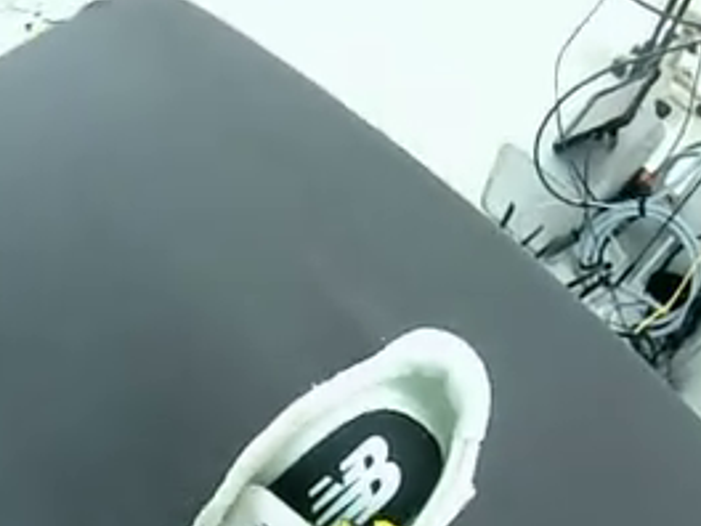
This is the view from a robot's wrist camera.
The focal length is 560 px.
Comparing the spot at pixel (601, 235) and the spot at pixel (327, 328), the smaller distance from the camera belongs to the spot at pixel (327, 328).
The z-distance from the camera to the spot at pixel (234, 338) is 33cm.
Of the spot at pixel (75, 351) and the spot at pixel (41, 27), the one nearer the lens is the spot at pixel (75, 351).
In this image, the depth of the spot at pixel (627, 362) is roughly 34cm.
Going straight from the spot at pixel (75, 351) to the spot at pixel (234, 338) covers 10cm.
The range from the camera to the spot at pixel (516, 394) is 32cm.
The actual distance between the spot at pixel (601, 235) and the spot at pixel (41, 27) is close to 208cm.
